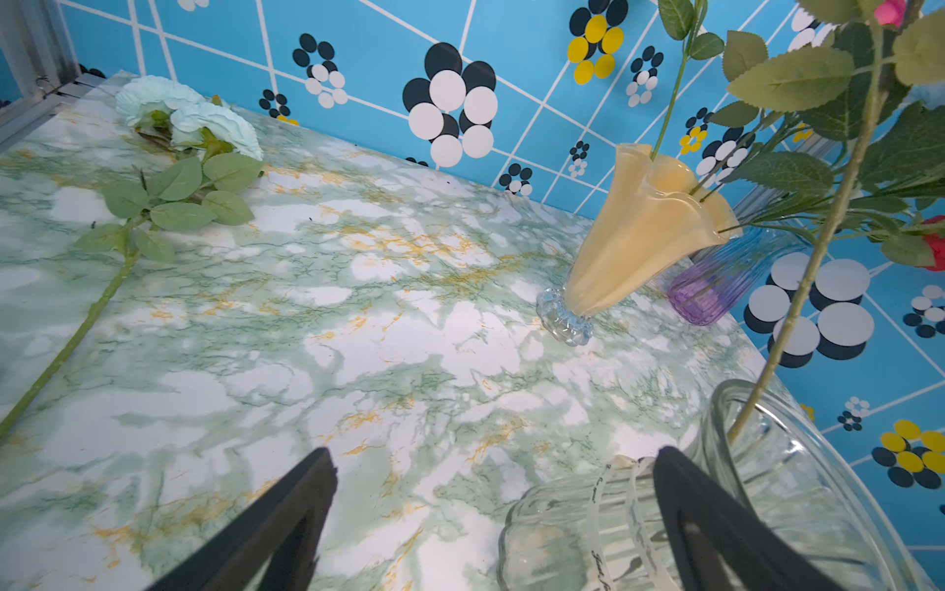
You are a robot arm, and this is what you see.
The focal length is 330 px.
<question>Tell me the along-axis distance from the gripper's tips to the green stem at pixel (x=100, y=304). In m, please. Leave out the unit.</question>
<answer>0.15</answer>
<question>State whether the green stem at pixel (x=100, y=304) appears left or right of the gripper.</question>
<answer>left</answer>
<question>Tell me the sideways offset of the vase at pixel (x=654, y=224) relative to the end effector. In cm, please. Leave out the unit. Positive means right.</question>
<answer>16</answer>
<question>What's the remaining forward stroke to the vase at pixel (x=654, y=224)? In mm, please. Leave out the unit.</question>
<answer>245</answer>
